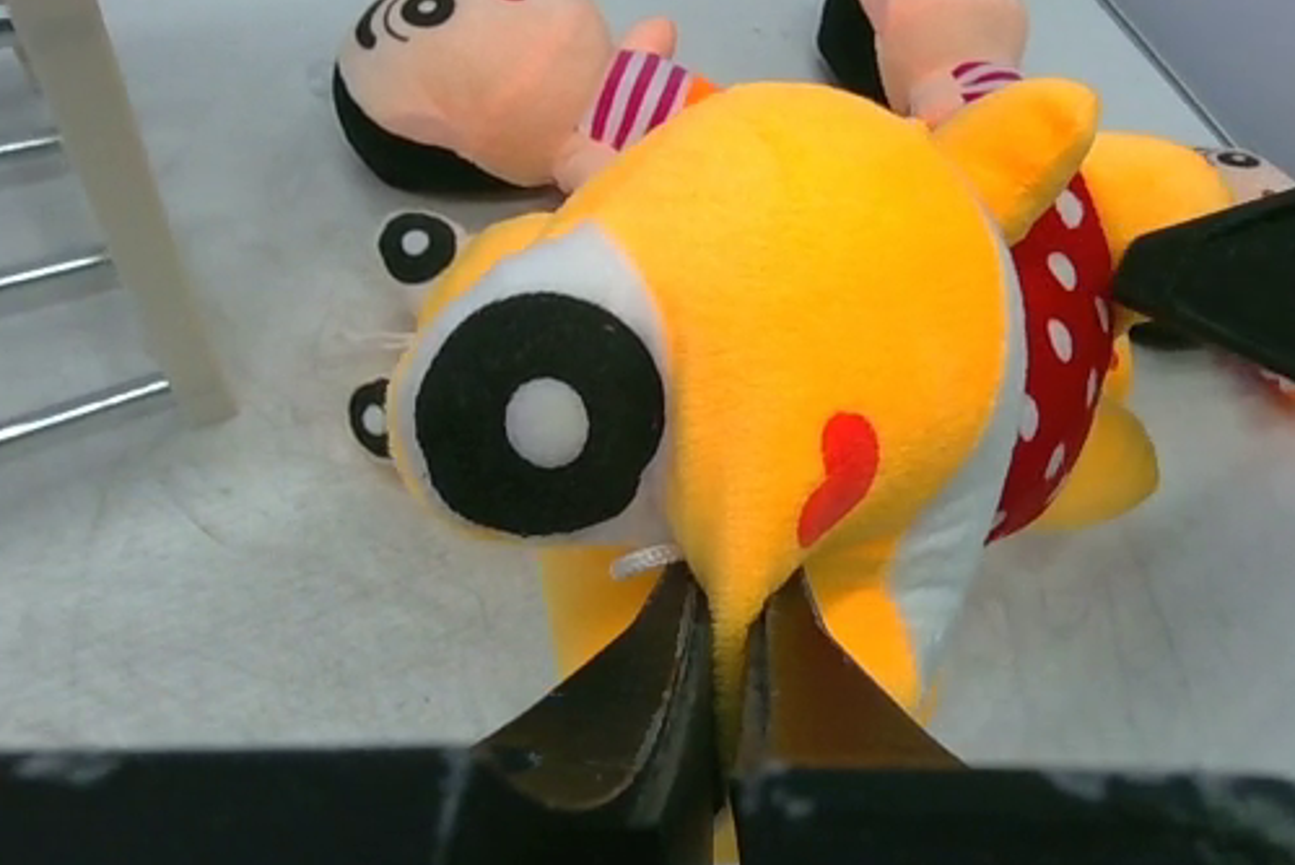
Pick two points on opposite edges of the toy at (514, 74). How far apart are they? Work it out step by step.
Real span ≈ 14.7 cm
Endpoints: (336, 74), (694, 74)
Apparent span = 694 - 336 = 358 px
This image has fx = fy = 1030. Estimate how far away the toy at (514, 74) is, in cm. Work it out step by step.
Distance = focal length × real span / apparent span = 1030 × 14.7 / 358 = 42.3 cm
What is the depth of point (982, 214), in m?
0.145
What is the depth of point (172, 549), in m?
0.356
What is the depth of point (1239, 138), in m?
0.738
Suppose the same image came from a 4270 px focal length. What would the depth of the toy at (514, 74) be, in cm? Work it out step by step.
Distance = focal length × real span / apparent span = 4270 × 14.7 / 358 = 175.3 cm
